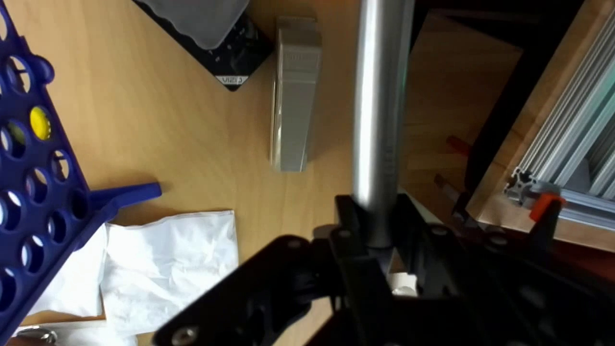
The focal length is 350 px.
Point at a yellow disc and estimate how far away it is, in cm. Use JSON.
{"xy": [41, 123], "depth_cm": 26.4}
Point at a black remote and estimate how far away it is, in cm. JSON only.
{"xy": [240, 55], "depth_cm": 28.4}
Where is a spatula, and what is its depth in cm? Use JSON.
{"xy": [382, 105], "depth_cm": 13.5}
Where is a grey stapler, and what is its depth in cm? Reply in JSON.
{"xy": [296, 101], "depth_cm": 28.8}
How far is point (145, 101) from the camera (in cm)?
32.6
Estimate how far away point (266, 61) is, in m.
0.32
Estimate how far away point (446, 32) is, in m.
1.07
